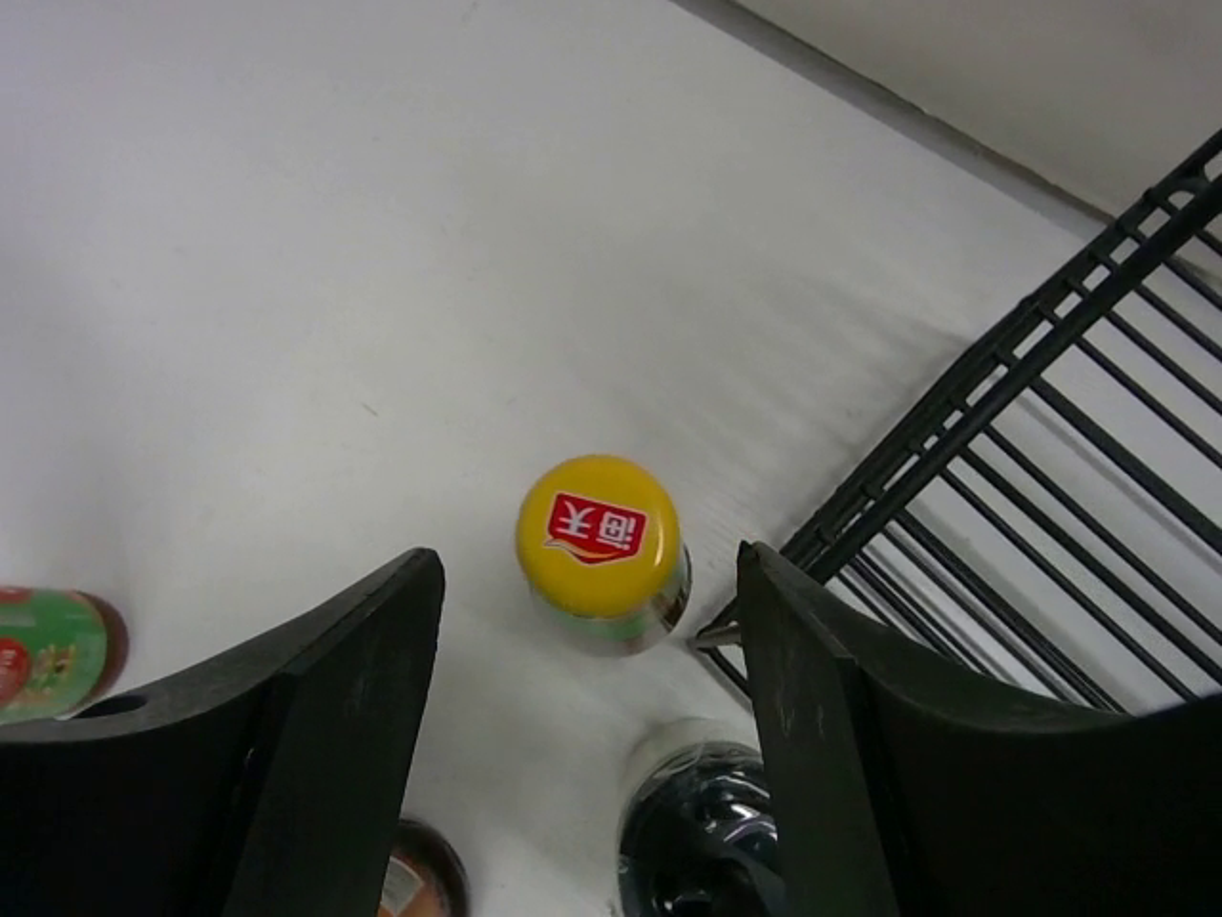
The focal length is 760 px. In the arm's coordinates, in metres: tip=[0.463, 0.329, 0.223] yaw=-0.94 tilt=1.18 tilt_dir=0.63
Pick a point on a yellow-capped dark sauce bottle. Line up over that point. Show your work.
Yellow-capped dark sauce bottle: at (598, 526)
Going straight down, the gripper lands at: (588, 561)
Offset right in the image: about 0.003 m
Offset up in the image: about 0.007 m
Image right, in the arm's axes = (cos(yaw), sin(yaw)) = (cos(-0.94), sin(-0.94)) = (0.590, -0.808)
Image up, in the arm's axes = (-sin(yaw), cos(yaw)) = (0.808, 0.590)
Move = offset right * image right + offset up * image up = 0.003 * (0.590, -0.808) + 0.007 * (0.808, 0.590) = (0.007, 0.002) m
New position = tip + move = (0.463, 0.329) + (0.007, 0.002) = (0.470, 0.331) m
Distance to move = sqrt(0.007^2 + 0.002^2) = 0.007 m
Lined up to begin with (within 0.02 m)? 0.007 < 0.02, so yes
